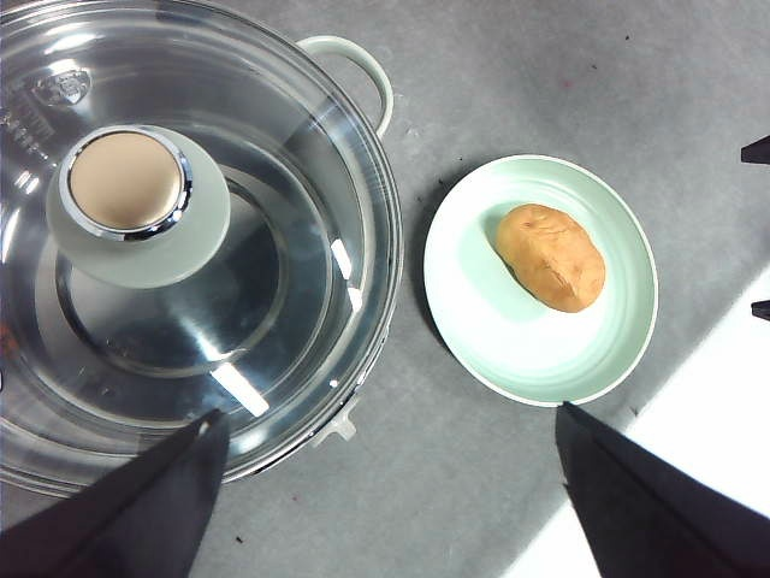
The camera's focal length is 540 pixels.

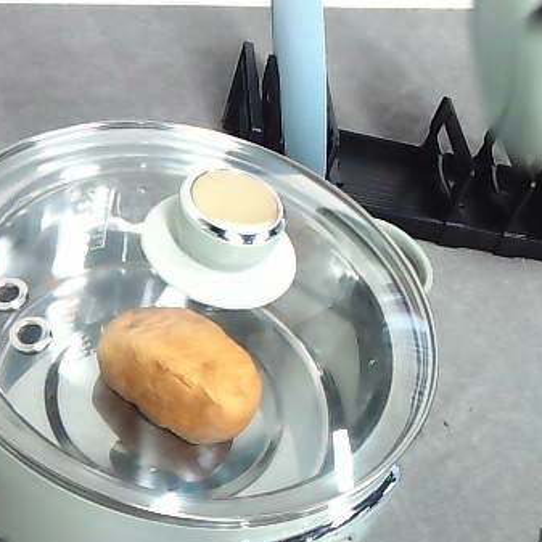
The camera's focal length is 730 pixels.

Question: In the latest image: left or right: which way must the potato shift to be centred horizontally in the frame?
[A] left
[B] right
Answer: [B] right

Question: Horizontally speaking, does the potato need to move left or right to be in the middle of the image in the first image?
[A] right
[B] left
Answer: [B] left

